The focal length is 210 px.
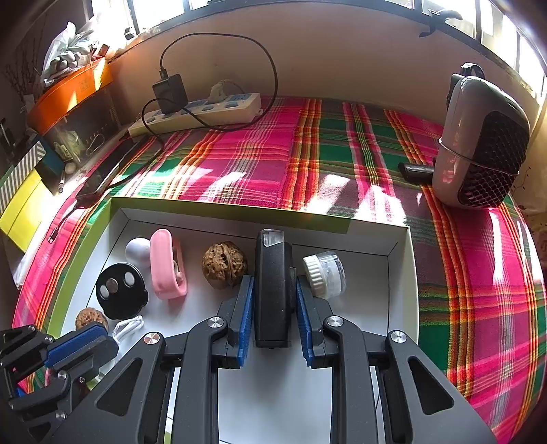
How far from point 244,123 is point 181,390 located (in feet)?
1.005

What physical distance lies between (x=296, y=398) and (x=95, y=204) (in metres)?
0.313

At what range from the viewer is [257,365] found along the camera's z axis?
0.103 metres

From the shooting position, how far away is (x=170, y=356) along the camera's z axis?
0.201 feet

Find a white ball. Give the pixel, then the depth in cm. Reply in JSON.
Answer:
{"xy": [137, 250], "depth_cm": 13.1}

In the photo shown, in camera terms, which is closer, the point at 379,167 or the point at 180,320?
the point at 180,320

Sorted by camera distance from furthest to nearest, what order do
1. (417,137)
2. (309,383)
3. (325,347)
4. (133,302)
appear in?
1. (417,137)
2. (133,302)
3. (309,383)
4. (325,347)

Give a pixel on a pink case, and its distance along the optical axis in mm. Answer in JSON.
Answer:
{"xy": [166, 267], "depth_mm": 120}

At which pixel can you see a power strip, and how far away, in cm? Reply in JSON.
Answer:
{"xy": [202, 111], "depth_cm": 27.5}

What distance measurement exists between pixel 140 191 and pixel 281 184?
16.3cm

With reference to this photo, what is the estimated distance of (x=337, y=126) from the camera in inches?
9.96

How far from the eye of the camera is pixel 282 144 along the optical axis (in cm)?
23.0

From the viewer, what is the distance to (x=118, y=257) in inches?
6.10

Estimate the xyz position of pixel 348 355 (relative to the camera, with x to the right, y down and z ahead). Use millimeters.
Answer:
(26, 43, 59)

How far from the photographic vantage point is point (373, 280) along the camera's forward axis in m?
0.124

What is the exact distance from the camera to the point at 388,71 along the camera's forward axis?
0.794 ft

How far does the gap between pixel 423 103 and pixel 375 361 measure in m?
0.423

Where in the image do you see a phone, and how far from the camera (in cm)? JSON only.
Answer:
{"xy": [109, 170], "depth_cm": 23.6}

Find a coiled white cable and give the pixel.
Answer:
[128,327]

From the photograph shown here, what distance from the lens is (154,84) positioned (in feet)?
0.819

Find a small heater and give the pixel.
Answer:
(478, 143)

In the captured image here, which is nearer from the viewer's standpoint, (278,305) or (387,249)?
(278,305)

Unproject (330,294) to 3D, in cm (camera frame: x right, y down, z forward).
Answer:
(3.1, 3.5, 10.6)
